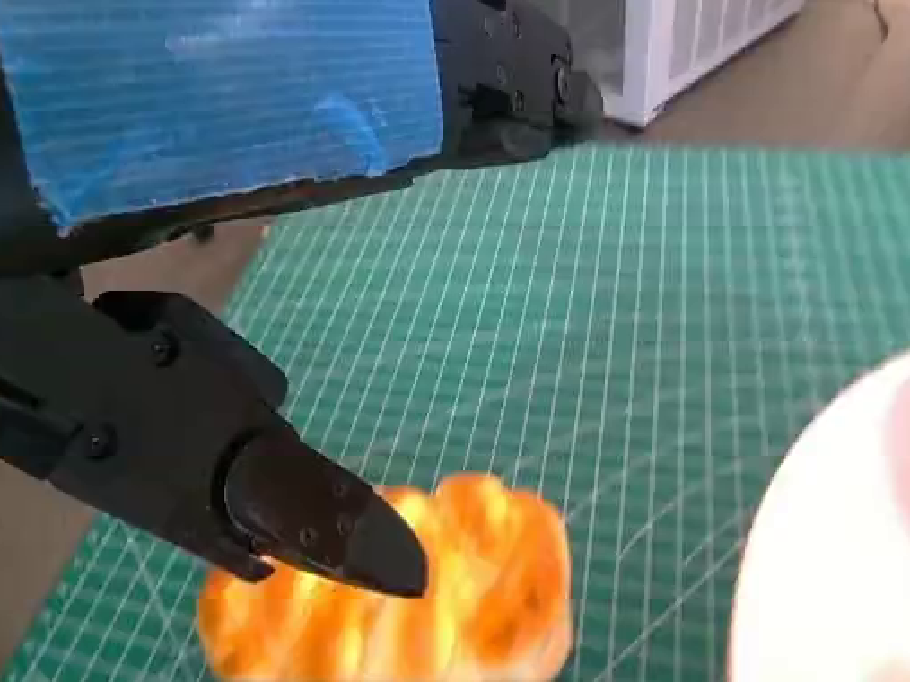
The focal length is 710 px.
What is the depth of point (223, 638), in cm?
19.5
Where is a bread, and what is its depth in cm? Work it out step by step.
Pixel: (297, 634)
Edge pixels: (203, 589), (569, 589)
Apparent span = 569 - 203 = 366 px
Physical span ≈ 10.6 cm
Distance = focal length * physical span / apparent span = 710 * 10.6 / 366 = 20.6 cm
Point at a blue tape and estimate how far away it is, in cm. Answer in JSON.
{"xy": [214, 22], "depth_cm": 6.1}
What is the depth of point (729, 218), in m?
0.347
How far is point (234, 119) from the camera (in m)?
0.064
